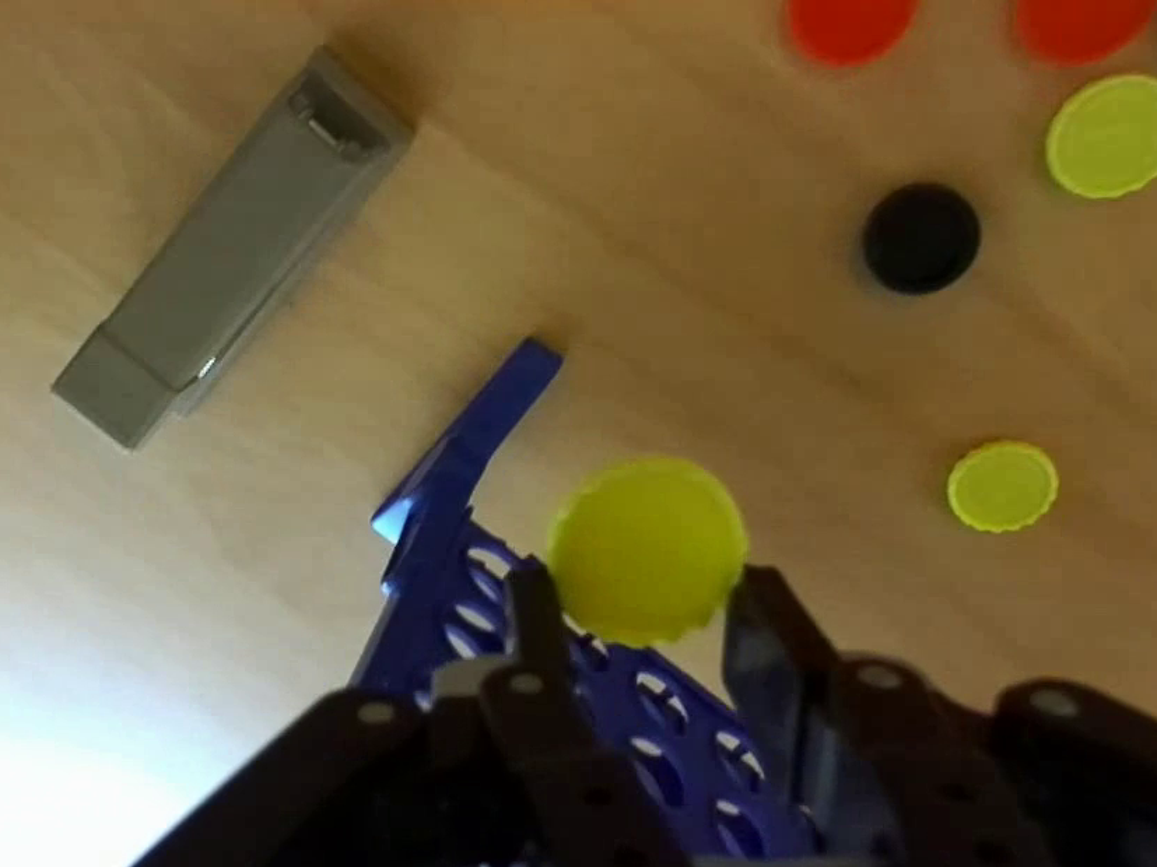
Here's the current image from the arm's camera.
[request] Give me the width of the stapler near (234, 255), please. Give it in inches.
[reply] 1.5 in
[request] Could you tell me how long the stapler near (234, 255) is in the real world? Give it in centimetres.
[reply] 13.8 cm
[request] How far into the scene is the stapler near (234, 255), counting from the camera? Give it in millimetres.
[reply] 318 mm
